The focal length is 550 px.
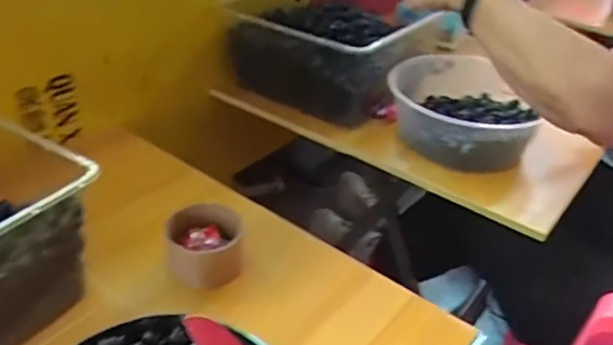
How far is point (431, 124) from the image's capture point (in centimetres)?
74.6

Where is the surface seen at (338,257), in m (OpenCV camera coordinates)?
(0.036, 0.096, 0.625)

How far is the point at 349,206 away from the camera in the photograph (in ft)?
4.39

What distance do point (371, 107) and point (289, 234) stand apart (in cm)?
30.8

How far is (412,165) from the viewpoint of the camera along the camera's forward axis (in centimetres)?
78.1

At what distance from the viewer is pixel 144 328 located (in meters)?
0.45

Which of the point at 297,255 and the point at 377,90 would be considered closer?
the point at 297,255

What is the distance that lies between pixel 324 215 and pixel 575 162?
1.924 feet

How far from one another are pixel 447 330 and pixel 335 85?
44.5 centimetres

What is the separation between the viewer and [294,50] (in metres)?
0.86

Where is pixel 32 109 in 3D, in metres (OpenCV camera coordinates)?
(-0.360, -0.083, 0.724)

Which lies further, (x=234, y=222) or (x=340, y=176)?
(x=340, y=176)

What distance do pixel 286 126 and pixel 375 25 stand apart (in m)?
0.22

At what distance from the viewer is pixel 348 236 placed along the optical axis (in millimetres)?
1258

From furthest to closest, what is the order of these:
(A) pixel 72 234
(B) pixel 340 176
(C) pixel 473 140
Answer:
(B) pixel 340 176 > (C) pixel 473 140 > (A) pixel 72 234

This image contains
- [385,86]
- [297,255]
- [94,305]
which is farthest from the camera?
[385,86]

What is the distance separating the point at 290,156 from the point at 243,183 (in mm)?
270

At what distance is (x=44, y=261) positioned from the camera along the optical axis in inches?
19.02

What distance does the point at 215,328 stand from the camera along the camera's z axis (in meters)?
0.25

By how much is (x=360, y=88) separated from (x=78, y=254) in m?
0.50

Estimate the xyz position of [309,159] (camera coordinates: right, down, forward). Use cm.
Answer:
(0.8, -3.3, 143.8)

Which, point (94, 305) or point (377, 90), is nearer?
point (94, 305)

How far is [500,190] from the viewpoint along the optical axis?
779 millimetres
